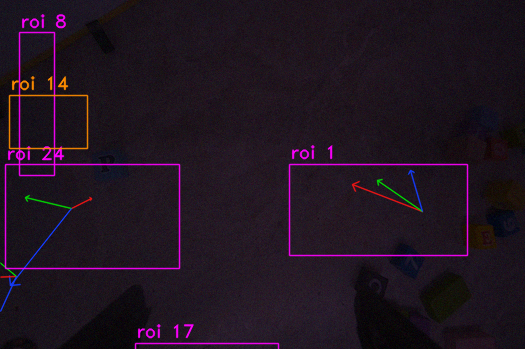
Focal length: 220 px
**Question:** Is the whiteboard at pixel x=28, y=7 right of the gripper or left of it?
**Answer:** Left.

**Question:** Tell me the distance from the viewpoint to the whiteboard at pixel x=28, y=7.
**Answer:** Around 0.213m.

